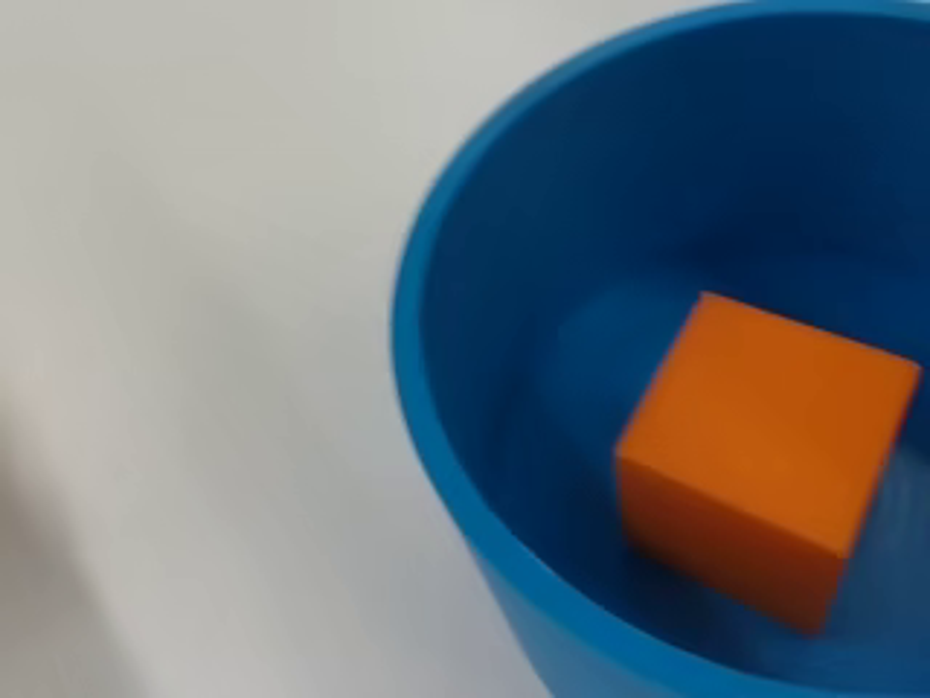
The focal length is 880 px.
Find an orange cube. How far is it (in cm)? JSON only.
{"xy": [762, 452], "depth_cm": 19.9}
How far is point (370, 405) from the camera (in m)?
0.30
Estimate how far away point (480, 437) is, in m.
0.23
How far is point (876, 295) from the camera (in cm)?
26.5
